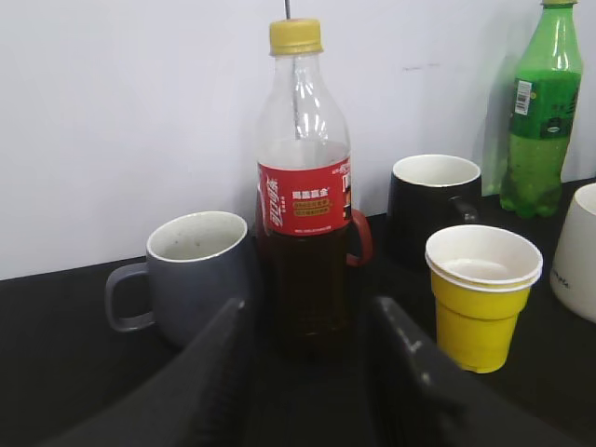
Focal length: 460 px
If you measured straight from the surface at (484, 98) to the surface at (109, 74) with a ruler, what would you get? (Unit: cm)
39.6 cm

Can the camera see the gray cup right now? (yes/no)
yes

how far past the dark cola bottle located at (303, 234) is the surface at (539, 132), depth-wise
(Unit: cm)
19.4 cm

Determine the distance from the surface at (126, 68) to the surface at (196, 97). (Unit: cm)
6.5 cm

